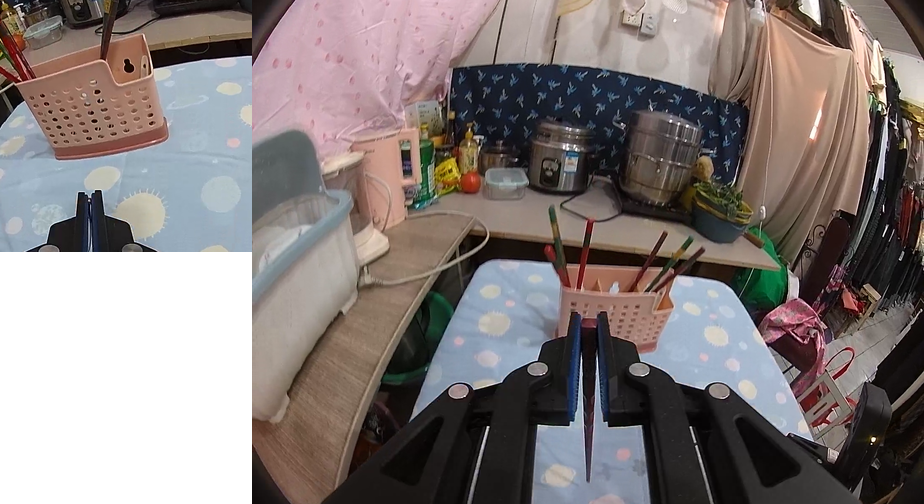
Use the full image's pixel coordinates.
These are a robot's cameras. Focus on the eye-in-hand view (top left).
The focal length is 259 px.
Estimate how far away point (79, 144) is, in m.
0.393
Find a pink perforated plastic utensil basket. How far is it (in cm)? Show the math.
Pixel: (92, 111)
Opposite edges: (78, 51), (106, 154)
Apparent size = √((106 - 78)² + (154 - 51)²) = 107 px
Real size ≈ 15.9 cm
Depth = focal length · real size / apparent size = 259 · 15.9 / 107 = 38.5 cm
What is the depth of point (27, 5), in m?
1.200
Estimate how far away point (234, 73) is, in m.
0.439
